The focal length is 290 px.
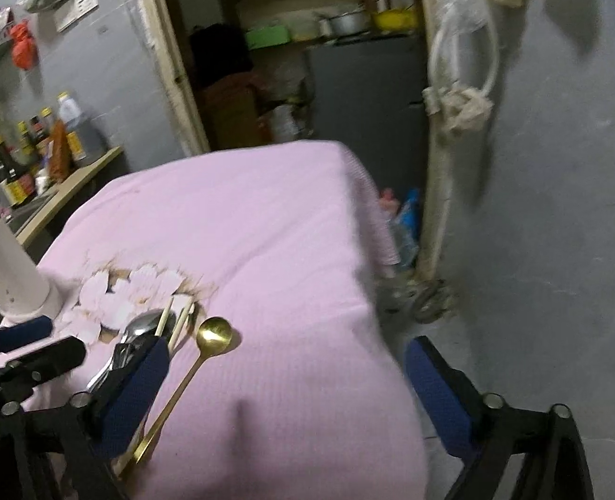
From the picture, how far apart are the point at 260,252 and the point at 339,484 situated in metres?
0.20

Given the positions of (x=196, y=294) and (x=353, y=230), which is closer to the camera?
(x=196, y=294)

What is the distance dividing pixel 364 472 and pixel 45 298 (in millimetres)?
351

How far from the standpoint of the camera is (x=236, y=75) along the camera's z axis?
1.46 metres

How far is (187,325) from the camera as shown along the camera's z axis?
20.8 cm

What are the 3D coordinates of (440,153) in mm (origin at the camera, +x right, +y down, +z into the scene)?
(388, -277, 742)

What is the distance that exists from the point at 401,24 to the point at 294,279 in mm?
1166

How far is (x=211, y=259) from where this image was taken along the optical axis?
26.4 centimetres

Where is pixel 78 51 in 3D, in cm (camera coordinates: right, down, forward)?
(-65.3, -59.8, 49.0)

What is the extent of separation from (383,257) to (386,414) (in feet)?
1.33

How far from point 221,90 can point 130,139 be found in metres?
0.88

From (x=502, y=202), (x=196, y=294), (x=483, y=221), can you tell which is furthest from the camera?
(x=483, y=221)

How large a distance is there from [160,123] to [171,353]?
745 millimetres

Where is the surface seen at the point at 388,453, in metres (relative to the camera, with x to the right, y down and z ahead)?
(0.048, 0.113, 0.129)

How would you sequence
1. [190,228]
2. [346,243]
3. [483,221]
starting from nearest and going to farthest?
1. [346,243]
2. [190,228]
3. [483,221]

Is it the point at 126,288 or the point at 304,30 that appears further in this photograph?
the point at 304,30

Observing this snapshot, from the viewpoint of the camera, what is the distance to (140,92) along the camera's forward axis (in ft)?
2.05

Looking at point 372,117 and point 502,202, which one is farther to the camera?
point 372,117

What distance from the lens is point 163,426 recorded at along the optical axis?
5.48 inches

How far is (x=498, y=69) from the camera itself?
0.46m

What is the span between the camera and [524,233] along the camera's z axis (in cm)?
53.7

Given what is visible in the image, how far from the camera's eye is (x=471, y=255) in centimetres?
86.1

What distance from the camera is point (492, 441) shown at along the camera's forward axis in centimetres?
4.9
